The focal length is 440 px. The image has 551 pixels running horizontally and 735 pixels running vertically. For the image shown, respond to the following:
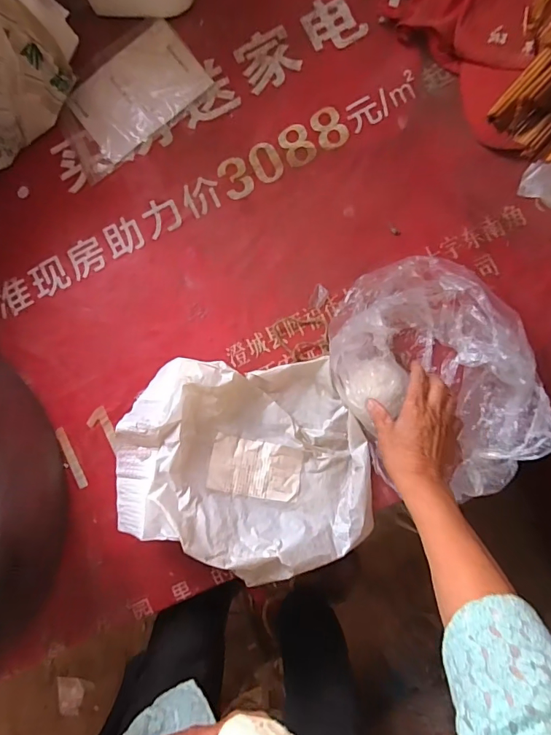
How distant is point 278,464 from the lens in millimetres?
595

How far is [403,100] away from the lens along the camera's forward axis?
61.0 centimetres

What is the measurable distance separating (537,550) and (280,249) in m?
0.926

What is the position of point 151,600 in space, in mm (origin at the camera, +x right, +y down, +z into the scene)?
(-178, 334, 627)

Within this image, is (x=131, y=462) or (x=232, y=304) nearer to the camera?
(x=131, y=462)

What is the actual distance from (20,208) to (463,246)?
64.8cm

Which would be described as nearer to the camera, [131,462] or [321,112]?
[131,462]

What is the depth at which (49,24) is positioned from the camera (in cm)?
54.0

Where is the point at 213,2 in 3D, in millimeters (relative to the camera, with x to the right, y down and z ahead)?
(-90, -533, 629)

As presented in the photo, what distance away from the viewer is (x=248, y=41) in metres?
0.625

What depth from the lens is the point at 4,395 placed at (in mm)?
582

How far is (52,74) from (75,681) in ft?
4.050

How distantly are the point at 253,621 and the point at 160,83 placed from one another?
1.072 meters

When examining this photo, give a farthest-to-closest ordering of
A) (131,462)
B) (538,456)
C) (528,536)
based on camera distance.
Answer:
(528,536)
(131,462)
(538,456)

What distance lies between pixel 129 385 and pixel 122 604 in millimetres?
316

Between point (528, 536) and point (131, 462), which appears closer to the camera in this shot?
point (131, 462)

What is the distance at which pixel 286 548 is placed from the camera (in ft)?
1.778

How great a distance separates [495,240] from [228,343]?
0.394 m

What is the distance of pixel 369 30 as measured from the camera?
2.007 ft

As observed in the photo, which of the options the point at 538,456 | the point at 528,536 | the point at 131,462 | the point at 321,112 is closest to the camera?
the point at 538,456

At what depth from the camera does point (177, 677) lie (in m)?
0.538

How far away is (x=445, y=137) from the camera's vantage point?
0.612 m

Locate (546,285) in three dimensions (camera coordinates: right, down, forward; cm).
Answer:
(36.8, -11.1, 59.8)
